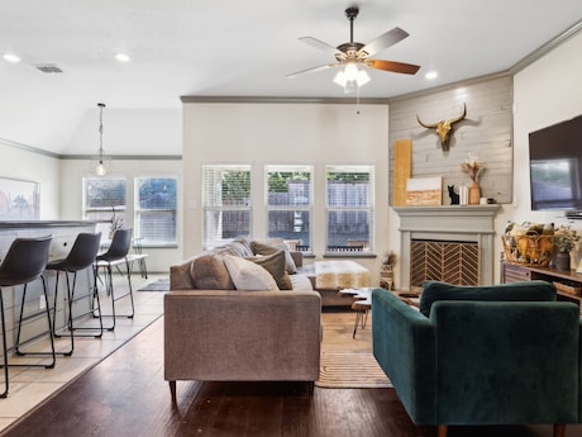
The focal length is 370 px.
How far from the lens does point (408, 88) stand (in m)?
5.20

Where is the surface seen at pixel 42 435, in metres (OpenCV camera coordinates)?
(-1.35, 1.18, 2.03)

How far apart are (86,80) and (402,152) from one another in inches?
182

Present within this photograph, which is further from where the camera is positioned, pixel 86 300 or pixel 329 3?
pixel 86 300

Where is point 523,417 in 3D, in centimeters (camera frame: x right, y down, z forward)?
(111, 95, 174)

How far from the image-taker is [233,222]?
5771mm

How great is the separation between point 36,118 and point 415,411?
701cm

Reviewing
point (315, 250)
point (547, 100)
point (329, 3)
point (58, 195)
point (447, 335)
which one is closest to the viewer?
point (447, 335)

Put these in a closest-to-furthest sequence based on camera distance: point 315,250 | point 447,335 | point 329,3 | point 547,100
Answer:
point 447,335 → point 329,3 → point 547,100 → point 315,250

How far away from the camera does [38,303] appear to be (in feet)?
11.1

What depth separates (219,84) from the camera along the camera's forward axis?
5113mm

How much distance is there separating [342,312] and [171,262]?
4.44 metres

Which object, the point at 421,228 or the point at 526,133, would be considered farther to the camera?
the point at 421,228

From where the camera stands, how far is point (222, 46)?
401cm

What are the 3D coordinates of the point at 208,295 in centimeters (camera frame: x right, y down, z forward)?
(-53, 49, 236)

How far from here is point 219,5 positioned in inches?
128

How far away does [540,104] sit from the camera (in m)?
4.03

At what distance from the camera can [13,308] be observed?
308 cm

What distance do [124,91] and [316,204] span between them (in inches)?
134

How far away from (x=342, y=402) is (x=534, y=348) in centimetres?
119

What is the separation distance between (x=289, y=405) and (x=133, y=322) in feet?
8.26

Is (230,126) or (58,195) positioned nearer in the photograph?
(230,126)

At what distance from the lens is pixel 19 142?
6.48 metres
